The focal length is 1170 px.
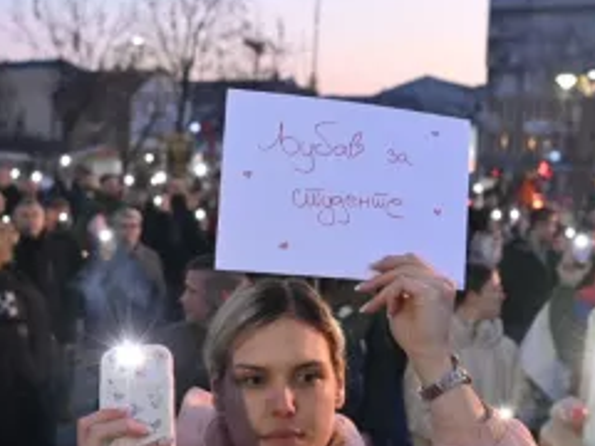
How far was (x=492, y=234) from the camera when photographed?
14.5 metres

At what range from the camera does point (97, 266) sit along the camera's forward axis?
34.9ft

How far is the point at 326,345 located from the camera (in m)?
2.58

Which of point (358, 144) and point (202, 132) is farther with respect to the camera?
point (202, 132)

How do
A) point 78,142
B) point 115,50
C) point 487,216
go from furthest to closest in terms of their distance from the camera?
point 78,142 > point 115,50 > point 487,216

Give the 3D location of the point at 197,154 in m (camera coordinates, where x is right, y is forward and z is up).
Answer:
(-3.22, 38.13, 2.18)

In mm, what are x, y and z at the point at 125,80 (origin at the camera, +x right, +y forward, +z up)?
(-4530, 31365, 3743)

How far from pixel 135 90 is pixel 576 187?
25888 mm

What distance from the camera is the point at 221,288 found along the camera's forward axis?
19.2 feet

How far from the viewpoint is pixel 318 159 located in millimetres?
2947

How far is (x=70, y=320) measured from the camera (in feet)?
38.0

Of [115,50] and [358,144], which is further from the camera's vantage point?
[115,50]

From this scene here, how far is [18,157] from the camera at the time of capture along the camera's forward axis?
2113 inches

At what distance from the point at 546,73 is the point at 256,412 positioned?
241ft

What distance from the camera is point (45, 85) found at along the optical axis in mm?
76608

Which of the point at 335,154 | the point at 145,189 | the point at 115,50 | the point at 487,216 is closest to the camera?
the point at 335,154

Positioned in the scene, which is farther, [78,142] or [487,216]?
[78,142]

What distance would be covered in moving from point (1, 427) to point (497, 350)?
3.09 meters

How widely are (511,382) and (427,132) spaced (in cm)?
399

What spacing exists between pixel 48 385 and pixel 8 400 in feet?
1.42

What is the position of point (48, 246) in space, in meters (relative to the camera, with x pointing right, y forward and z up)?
(-2.46, 11.72, -0.24)

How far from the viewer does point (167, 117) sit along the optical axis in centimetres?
4097

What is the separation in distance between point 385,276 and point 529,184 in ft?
64.7
